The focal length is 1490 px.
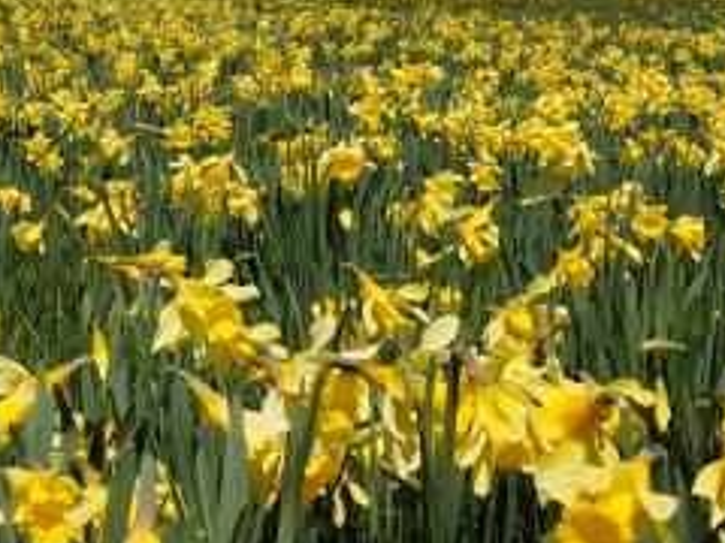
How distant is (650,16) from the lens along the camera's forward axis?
20927 millimetres

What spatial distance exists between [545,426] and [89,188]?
2823 millimetres

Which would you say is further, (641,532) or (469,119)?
(469,119)

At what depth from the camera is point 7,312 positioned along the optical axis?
139 inches

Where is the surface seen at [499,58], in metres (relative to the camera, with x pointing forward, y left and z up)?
(11.53, -1.07, 1.65)

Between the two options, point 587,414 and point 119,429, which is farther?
point 119,429

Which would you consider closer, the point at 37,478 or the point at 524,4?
the point at 37,478

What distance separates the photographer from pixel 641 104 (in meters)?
6.75

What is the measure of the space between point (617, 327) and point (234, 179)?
63.3 inches

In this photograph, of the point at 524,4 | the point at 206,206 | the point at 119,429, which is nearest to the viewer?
the point at 119,429

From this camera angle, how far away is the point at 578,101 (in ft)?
23.1

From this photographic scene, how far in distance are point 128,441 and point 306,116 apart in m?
5.66

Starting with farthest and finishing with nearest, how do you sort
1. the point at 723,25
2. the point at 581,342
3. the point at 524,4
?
the point at 524,4, the point at 723,25, the point at 581,342

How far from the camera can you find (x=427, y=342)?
61.8 inches

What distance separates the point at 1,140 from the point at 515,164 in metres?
2.48

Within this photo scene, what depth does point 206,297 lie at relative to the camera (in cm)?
187

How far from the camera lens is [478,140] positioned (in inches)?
212

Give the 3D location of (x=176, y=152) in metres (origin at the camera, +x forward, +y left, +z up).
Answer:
(6.23, 0.78, 0.50)

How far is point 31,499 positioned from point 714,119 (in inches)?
187

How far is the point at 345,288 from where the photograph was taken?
11.6 ft

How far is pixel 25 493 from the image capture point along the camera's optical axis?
1567 millimetres

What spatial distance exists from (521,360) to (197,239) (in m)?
2.33

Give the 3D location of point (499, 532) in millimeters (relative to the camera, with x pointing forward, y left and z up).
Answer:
(2100, -190, -360)
